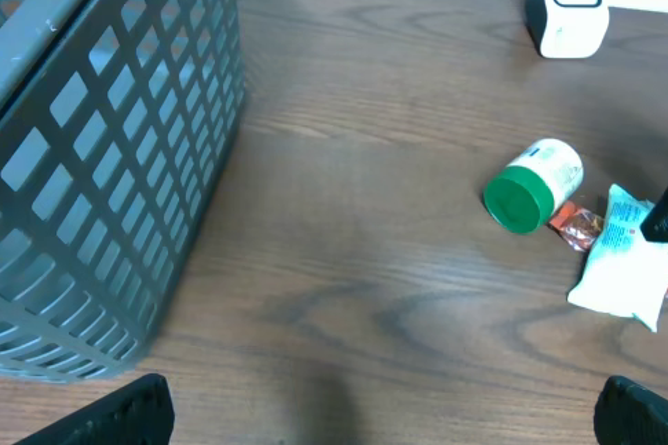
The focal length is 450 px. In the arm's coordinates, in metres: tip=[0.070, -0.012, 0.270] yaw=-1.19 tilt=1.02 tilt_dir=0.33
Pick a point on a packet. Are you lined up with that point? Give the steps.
Packet: at (620, 290)
Going straight down, the gripper lands: below the image
Gap right in the image ≈ 0.252 m
Gap up in the image ≈ 0.169 m
Image right, in the arm's axes = (cos(yaw), sin(yaw)) = (cos(-1.19), sin(-1.19)) = (0.372, -0.928)
Image up, in the arm's axes = (-sin(yaw), cos(yaw)) = (0.928, 0.372)
Move = gap right * image right + gap up * image up = 0.252 * (0.372, -0.928) + 0.169 * (0.928, 0.372) = (0.251, -0.171) m
New position = tip + move = (0.070, -0.012) + (0.251, -0.171) = (0.321, -0.183) m
Distance to move = sqrt(0.251^2 + (-0.171)^2) = 0.304 m
Lined up (within 0.02 m)? 0.304 >= 0.02, so no
